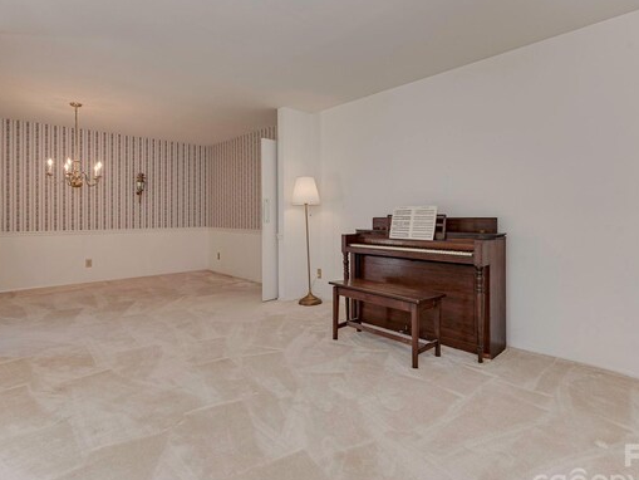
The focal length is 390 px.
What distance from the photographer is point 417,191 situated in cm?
371

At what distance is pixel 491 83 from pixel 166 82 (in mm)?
3092

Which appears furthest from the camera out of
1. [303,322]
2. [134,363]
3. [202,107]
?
[202,107]

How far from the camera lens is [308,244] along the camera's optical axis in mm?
4824

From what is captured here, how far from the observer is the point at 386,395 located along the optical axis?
232cm

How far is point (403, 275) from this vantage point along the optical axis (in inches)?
132

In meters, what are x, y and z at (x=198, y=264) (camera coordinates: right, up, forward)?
(-2.26, -0.44, 7.61)

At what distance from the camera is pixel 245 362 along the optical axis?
9.45ft

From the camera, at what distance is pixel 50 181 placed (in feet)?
20.1

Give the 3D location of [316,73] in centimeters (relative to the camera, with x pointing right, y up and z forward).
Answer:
(-2, 156, 354)

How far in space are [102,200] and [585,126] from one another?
6.71 meters

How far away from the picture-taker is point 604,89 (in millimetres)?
2421

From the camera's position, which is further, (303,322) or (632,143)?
(303,322)

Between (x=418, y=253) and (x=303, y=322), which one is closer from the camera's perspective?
(x=418, y=253)

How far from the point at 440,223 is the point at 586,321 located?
4.12 ft

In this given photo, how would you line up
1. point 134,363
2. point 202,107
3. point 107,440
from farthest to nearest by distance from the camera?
point 202,107
point 134,363
point 107,440

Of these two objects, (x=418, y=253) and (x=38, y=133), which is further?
(x=38, y=133)

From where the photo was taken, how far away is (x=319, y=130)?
494 cm

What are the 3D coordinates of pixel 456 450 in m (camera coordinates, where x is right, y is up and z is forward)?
(0.63, -0.95, 1.77)

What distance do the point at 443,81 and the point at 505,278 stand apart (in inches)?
73.4

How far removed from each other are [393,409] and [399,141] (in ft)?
8.61

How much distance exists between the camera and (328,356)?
2.96 m

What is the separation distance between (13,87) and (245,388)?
405 centimetres
